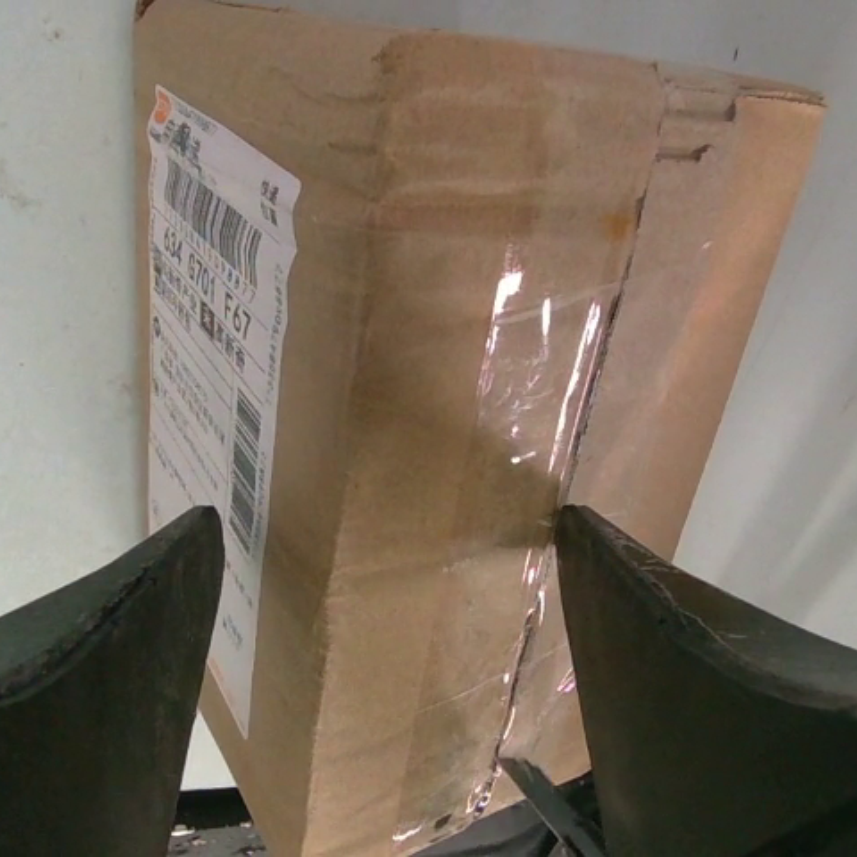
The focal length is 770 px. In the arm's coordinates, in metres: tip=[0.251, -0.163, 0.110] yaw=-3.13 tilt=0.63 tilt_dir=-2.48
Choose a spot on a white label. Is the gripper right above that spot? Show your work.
White label: at (224, 195)
Going straight down, the gripper lands at: (387, 521)
Gap right in the image: about -0.015 m
Gap up in the image: about 0.057 m
Image right, in the arm's axes = (cos(yaw), sin(yaw)) = (cos(-3.13), sin(-3.13)) = (-1.000, -0.012)
Image up, in the arm's axes = (-sin(yaw), cos(yaw)) = (0.012, -1.000)
Move = gap right * image right + gap up * image up = -0.015 * (-1.000, -0.012) + 0.057 * (0.012, -1.000) = (0.016, -0.057) m
Goal = tip + move = (0.251, -0.163) + (0.016, -0.057) = (0.267, -0.220) m
Length of the move = sqrt(0.016^2 + (-0.057)^2) = 0.059 m
Lined up (within 0.02 m)? 0.059 >= 0.02, so no
